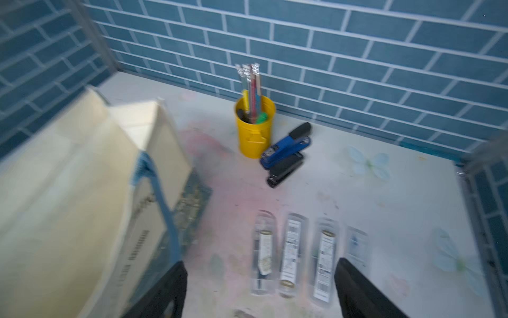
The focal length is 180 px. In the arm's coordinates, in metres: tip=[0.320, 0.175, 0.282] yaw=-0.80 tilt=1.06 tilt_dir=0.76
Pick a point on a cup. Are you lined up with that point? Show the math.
Cup: pixel (254, 129)
Where the gripper would land if lowered vertically: (255, 286)
Error right in the picture ~ -0.005 m
Error up in the picture ~ 0.269 m
Picture right, in the arm's axes = (cos(yaw), sin(yaw)) = (cos(-0.80), sin(-0.80)) = (0.697, -0.717)
Picture up, in the arm's axes = (-sin(yaw), cos(yaw)) = (0.717, 0.697)
Move = error right * picture right + error up * picture up = -0.005 * (0.697, -0.717) + 0.269 * (0.717, 0.697) = (0.189, 0.191) m
Target = tip + move = (0.320, 0.175) + (0.189, 0.191) = (0.509, 0.366) m
Distance to move = sqrt(0.189**2 + 0.191**2) = 0.269 m
Lined up (within 0.02 m)? 0.269 >= 0.02, so no
